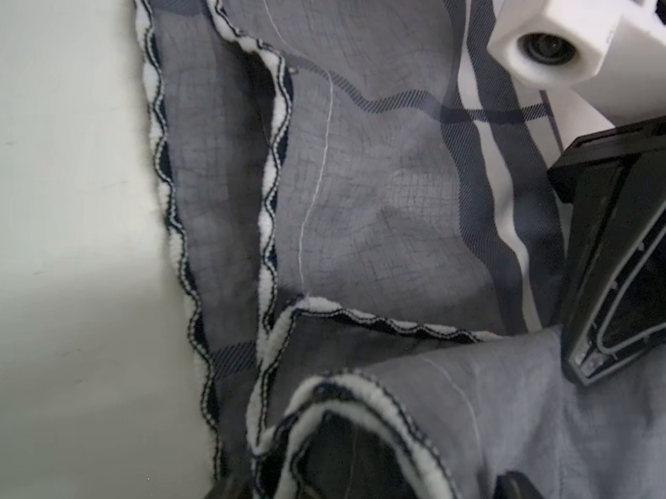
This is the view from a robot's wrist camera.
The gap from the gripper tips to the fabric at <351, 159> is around 93 millimeters.
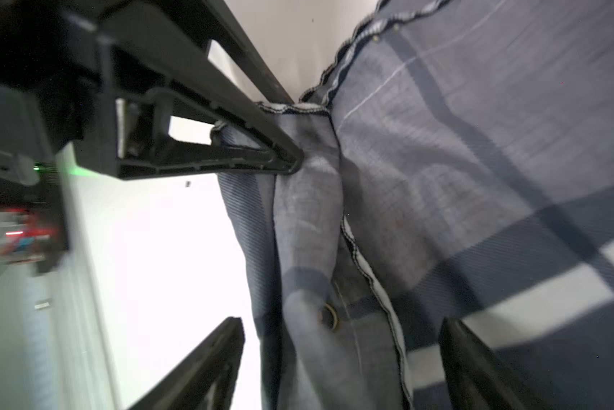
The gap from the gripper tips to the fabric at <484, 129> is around 101 millimeters.
